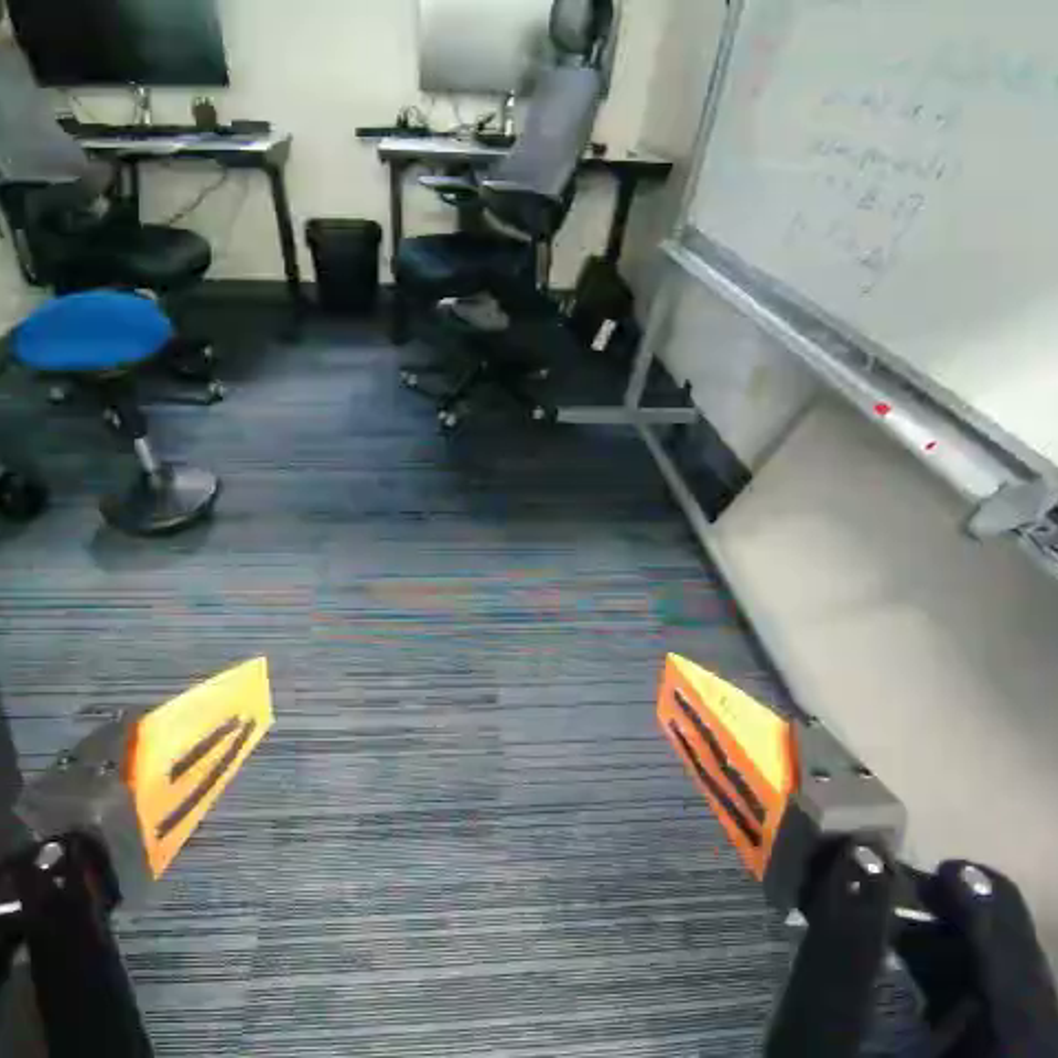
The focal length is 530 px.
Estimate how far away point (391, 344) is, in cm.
248.9
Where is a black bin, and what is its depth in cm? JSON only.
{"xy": [340, 243], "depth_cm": 251.5}
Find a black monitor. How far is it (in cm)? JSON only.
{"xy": [80, 42], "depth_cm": 205.1}
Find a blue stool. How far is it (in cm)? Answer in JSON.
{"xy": [95, 336], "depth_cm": 114.8}
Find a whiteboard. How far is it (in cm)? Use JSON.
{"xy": [924, 164], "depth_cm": 76.9}
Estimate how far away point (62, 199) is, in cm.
164.7
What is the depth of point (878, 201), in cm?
85.9
